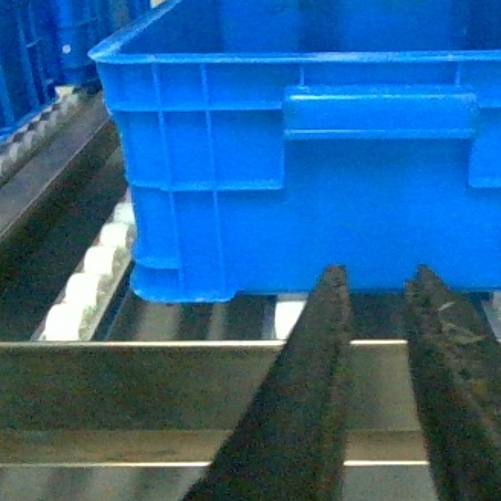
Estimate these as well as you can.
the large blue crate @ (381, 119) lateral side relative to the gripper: right
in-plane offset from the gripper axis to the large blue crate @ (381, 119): 2.4 cm right, 6.9 cm down
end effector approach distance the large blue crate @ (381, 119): 21.8 cm
